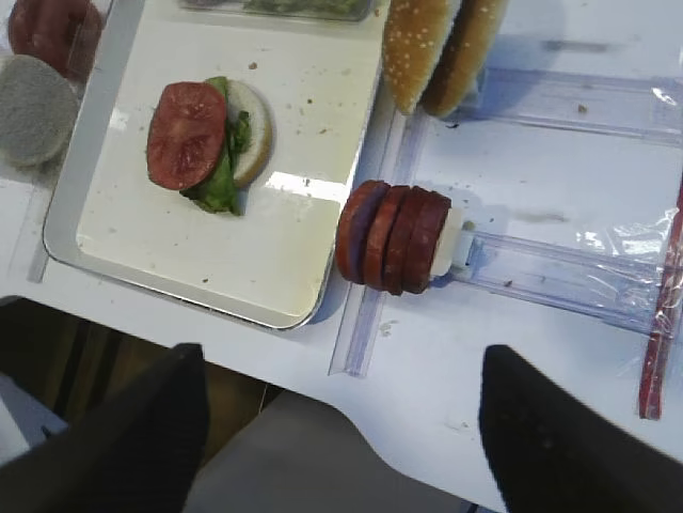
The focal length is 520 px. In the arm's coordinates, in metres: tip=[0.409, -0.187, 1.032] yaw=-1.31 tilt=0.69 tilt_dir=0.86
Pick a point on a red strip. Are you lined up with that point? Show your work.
Red strip: pixel (648, 390)
Spot straight below the gripper: (493, 353)
Offset right in the image ≈ 0.080 m
Offset up in the image ≈ -0.018 m
Image right, in the arm's axes = (cos(yaw), sin(yaw)) = (cos(-1.31), sin(-1.31)) = (0.258, -0.966)
Image up, in the arm's axes = (-sin(yaw), cos(yaw)) = (0.966, 0.258)
Move = offset right × image right + offset up × image up = 0.080 × (0.258, -0.966) + (-0.018) × (0.966, 0.258) = (0.003, -0.082) m
New position = tip + move = (0.409, -0.187) + (0.003, -0.082) = (0.412, -0.269) m
Length of the move = √(0.003² + (-0.082)²) = 0.082 m
Lined up (within 0.02 m)? 0.082 ≥ 0.02, so no
